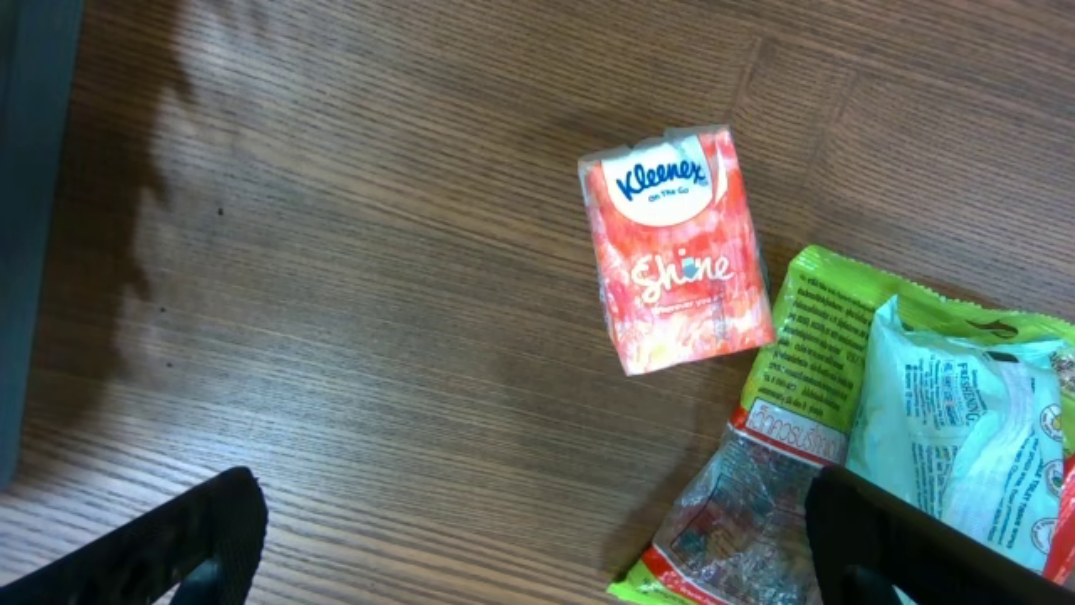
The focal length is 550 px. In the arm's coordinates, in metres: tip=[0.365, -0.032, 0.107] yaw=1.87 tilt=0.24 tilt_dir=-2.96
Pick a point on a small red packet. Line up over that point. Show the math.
Small red packet: pixel (684, 299)
Where the gripper would land: (528, 322)
Offset right in the picture ≈ 0.050 m
Offset up in the picture ≈ 0.017 m
Picture right, in the arm's axes = (cos(yaw), sin(yaw)) = (cos(1.87), sin(1.87)) = (-0.295, 0.956)
Picture up, in the arm's axes = (-sin(yaw), cos(yaw)) = (-0.956, -0.295)
Move = offset right · picture right + offset up · picture up = 0.050 · (-0.295, 0.956) + 0.017 · (-0.956, -0.295) = (-0.031, 0.043) m
Target = tip + move = (0.365, -0.032) + (-0.031, 0.043) = (0.334, 0.011) m
Length of the move = √((-0.031)² + 0.043²) = 0.053 m
Lined up to begin with (within 0.02 m)? 0.053 ≥ 0.02, so no
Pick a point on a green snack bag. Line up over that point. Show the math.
Green snack bag: pixel (726, 555)
Where the gripper would land: (528, 322)
Offset right in the picture ≈ 0.078 m
Offset up in the picture ≈ -0.089 m
Picture right, in the arm's axes = (cos(yaw), sin(yaw)) = (cos(1.87), sin(1.87)) = (-0.295, 0.956)
Picture up, in the arm's axes = (-sin(yaw), cos(yaw)) = (-0.956, -0.295)
Move = offset right · picture right + offset up · picture up = 0.078 · (-0.295, 0.956) + (-0.089) · (-0.956, -0.295) = (0.062, 0.101) m
Target = tip + move = (0.365, -0.032) + (0.062, 0.101) = (0.427, 0.069) m
Length of the move = √(0.062² + 0.101²) = 0.119 m
Lined up to begin with (within 0.02 m)? 0.119 ≥ 0.02, so no
